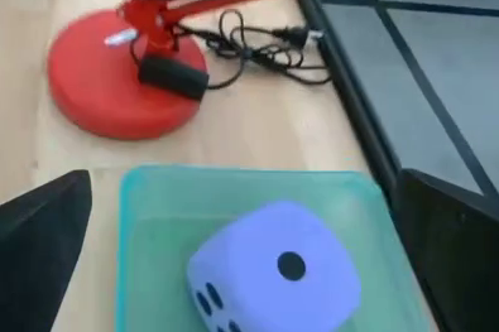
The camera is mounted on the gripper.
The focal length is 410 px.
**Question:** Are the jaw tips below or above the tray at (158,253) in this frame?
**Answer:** The jaw tips appear above the tray at (158,253) in the frame.

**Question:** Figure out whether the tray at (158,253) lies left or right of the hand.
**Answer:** Looks like left.

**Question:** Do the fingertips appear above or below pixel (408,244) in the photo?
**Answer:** In the photo, the fingertips are above pixel (408,244).

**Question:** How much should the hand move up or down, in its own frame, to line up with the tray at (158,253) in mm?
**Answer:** Shift 143 millimetres down to line up.

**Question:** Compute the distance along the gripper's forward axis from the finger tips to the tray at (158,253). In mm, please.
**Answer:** Around 149 millimetres to go.

